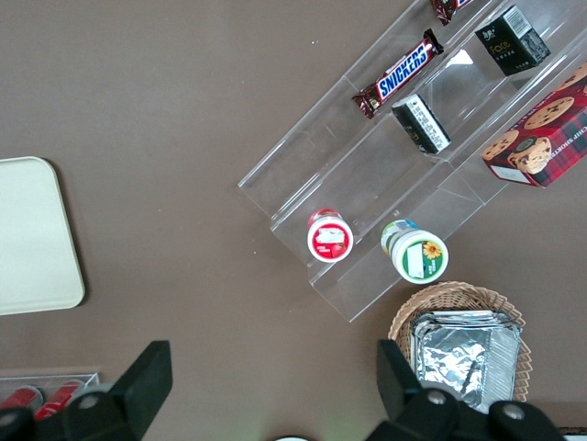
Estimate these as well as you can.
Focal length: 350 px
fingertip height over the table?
0.441 m
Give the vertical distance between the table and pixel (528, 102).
0.137 m
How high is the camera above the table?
0.581 m
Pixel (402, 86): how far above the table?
0.046 m
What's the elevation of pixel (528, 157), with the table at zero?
0.233 m
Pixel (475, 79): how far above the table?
0.017 m
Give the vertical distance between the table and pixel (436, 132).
0.139 m
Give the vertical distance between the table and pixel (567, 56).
0.071 m
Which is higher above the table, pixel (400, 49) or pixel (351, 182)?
Pixel (351, 182)
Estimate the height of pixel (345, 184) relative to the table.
0.061 m
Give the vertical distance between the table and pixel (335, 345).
0.000 m
